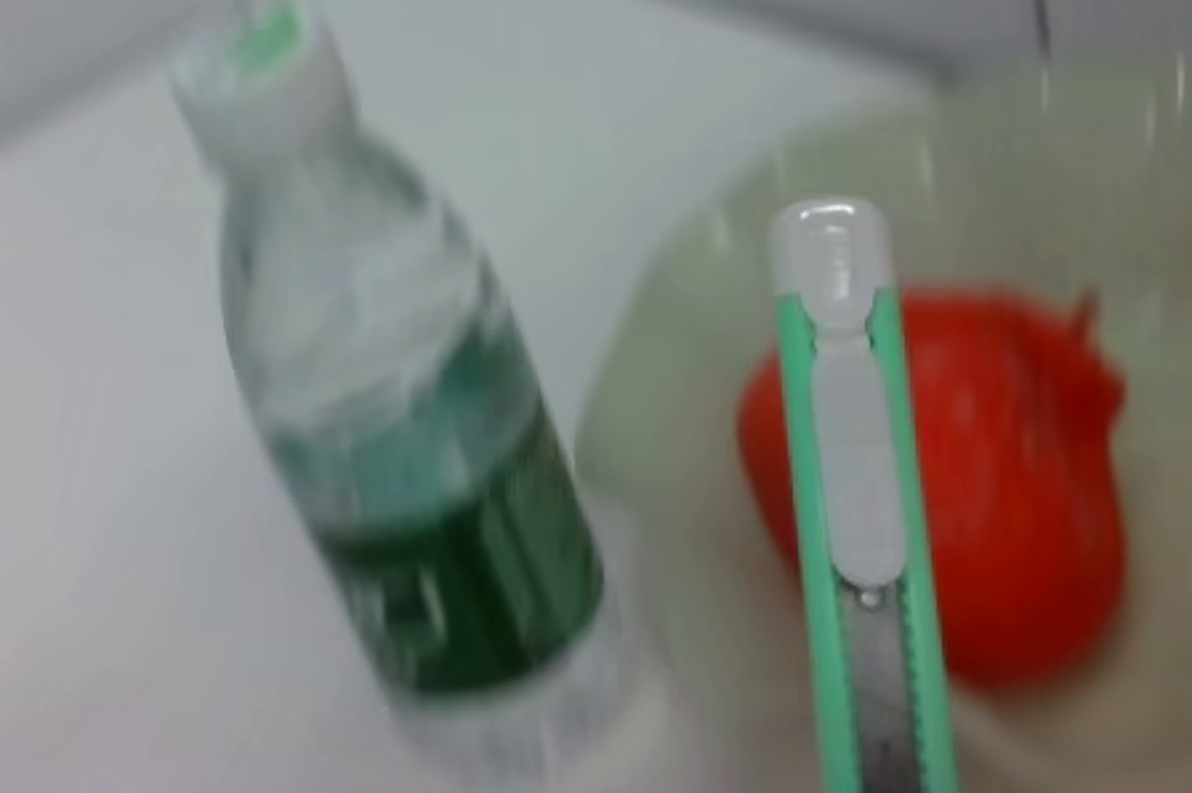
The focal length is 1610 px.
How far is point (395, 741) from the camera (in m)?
0.39
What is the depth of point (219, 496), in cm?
49.2
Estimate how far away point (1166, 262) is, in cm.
42.4
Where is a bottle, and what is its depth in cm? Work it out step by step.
Pixel: (387, 381)
Edge pixels: (270, 451), (521, 340)
Size in the image = sqrt((521 - 270)^2 + (451 - 340)^2) = 274 px
Physical size ≈ 5.6 cm
Depth = focal length * physical size / size in the image = 1610 * 5.6 / 274 = 32.9 cm
